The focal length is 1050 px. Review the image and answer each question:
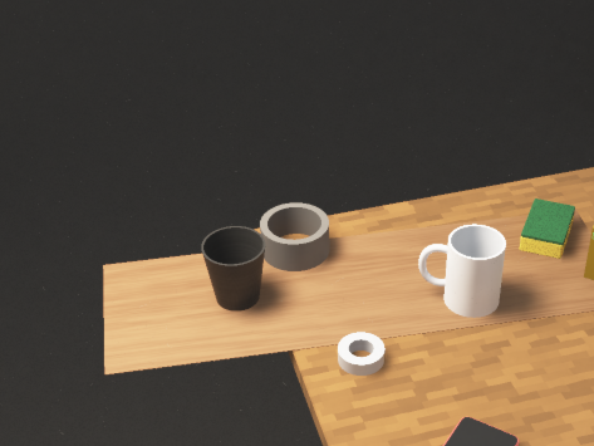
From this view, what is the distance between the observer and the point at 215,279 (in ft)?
4.48

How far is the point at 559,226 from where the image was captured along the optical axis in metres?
1.47

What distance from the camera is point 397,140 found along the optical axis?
2958 mm

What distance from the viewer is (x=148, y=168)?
2.88 m

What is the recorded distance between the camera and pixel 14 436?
2117mm

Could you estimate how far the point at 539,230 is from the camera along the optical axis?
1.47m
